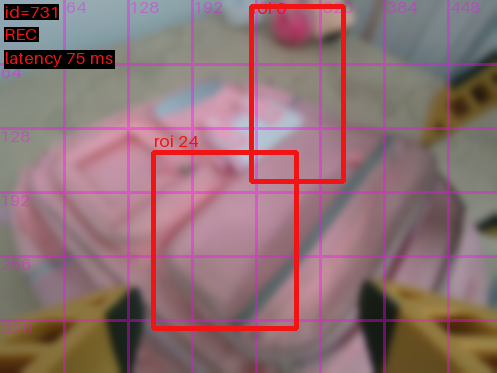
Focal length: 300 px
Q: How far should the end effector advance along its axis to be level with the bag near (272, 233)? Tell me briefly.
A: To be level with the bag near (272, 233), the gripper must still advance 120 mm.
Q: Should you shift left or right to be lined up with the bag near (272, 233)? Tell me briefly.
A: In this image, the bag near (272, 233) sits on the gripper's right.
